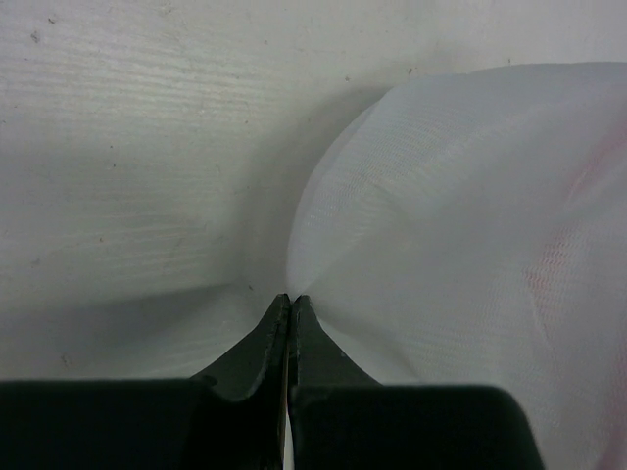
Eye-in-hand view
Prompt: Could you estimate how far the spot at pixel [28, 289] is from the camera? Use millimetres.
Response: It's about 121 mm away.

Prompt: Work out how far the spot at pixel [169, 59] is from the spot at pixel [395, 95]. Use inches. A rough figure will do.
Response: Approximately 4 in.

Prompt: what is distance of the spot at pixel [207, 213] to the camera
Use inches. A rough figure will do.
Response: It's 6 in away.

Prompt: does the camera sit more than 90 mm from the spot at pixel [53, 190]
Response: Yes.

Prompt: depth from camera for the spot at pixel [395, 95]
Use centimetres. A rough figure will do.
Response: Somewhere near 19 cm.

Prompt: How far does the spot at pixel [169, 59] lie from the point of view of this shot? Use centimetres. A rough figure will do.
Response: 13 cm, roughly.

